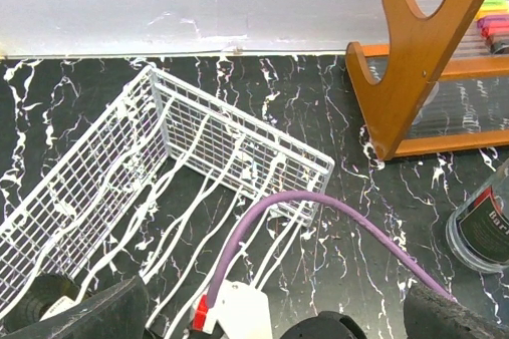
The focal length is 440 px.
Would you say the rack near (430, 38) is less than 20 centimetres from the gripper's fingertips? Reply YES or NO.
NO
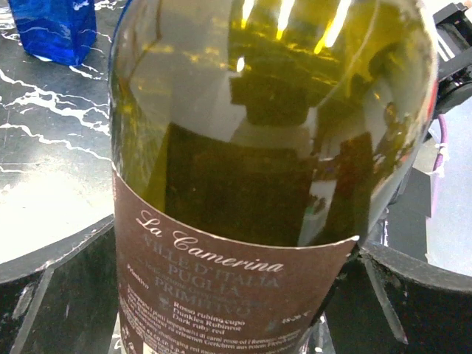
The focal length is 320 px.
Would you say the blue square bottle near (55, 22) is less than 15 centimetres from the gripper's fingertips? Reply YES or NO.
NO
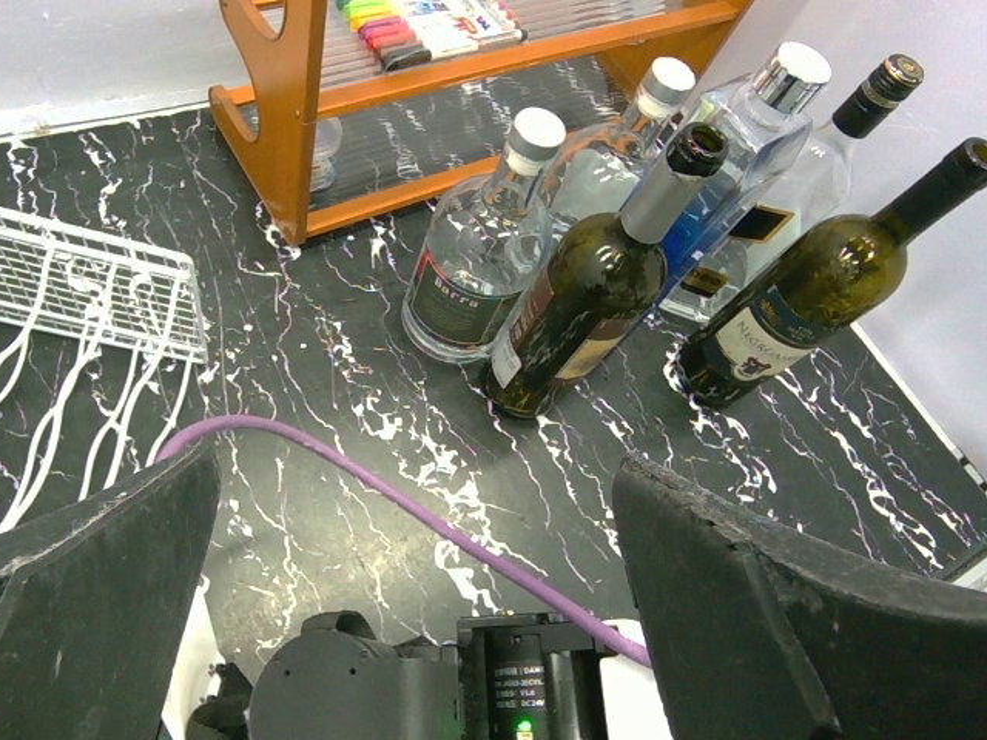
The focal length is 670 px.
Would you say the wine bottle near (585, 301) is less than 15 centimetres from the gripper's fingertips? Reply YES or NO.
NO
